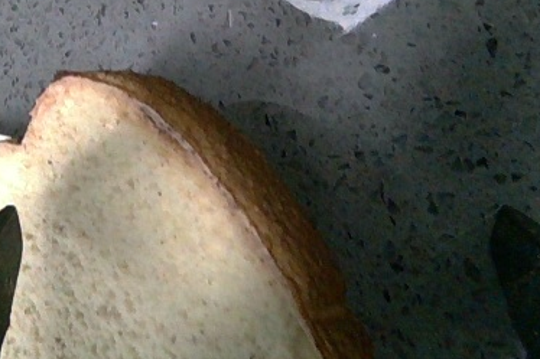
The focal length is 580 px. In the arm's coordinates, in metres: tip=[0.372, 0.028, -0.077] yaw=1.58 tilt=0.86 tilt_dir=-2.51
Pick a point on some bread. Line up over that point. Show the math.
Bread: pixel (179, 304)
Spot straight below the gripper: (243, 223)
Gap right in the image ≈ -0.007 m
Gap up in the image ≈ -0.013 m
Image right, in the arm's axes = (cos(yaw), sin(yaw)) = (cos(1.58), sin(1.58)) = (-0.009, 1.000)
Image up, in the arm's axes = (-sin(yaw), cos(yaw)) = (-1.000, -0.009)
Move = gap right * image right + gap up * image up = -0.007 * (-0.009, 1.000) + (-0.013) * (-1.000, -0.009) = (0.013, -0.007) m
Goal = tip + move = (0.372, 0.028) + (0.013, -0.007) = (0.385, 0.021) m
Distance to move = sqrt(0.013^2 + (-0.007)^2) = 0.015 m
Lined up before moving (within 0.02 m)? 0.015 < 0.02, so yes
